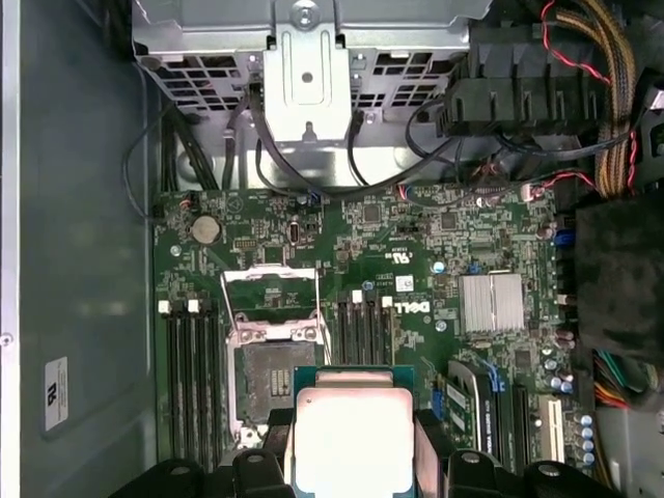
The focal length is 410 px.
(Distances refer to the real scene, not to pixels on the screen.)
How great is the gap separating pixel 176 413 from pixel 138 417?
27 millimetres

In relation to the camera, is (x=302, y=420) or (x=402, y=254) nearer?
(x=302, y=420)

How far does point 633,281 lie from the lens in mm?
237

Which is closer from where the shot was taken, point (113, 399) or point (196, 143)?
point (113, 399)

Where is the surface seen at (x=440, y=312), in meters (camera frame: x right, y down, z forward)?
(0.083, 0.045, 0.308)

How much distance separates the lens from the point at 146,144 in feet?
0.984

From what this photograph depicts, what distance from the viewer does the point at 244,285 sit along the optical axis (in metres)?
0.304

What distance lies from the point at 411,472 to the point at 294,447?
0.043 metres

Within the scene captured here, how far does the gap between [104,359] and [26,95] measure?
14.3cm

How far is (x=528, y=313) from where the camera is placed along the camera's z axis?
310 millimetres

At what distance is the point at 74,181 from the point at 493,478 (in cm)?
21.8

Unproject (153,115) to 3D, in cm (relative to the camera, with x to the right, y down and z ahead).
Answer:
(-13.3, -10.3, 30.7)

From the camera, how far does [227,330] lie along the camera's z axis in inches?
11.87

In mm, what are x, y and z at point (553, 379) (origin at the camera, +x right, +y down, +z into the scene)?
(166, 93, 302)

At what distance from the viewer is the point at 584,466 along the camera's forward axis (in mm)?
305

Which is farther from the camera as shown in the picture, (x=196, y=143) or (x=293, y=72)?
(x=196, y=143)

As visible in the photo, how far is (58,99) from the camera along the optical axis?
0.189 meters

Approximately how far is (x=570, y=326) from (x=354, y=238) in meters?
0.176

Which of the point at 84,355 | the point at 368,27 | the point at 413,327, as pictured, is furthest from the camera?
the point at 413,327

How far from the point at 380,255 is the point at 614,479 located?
0.239 meters

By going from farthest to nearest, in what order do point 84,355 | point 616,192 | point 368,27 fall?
1. point 616,192
2. point 368,27
3. point 84,355

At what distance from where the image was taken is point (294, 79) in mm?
230

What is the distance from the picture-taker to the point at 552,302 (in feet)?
1.021
